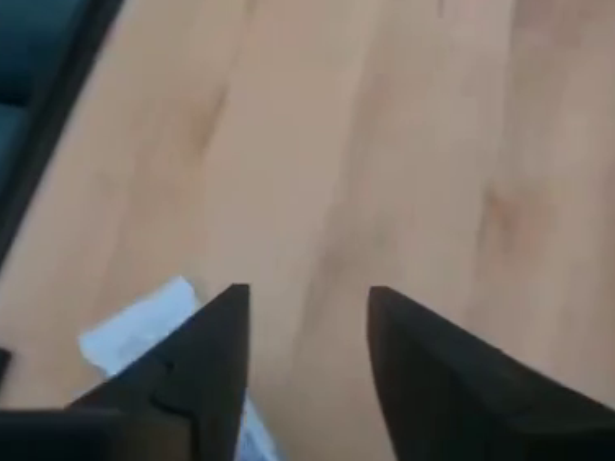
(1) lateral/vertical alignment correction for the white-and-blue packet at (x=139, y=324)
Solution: Left 5.0 cm; down 3.4 cm.
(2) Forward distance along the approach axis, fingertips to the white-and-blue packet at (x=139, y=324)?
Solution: 4.5 cm.
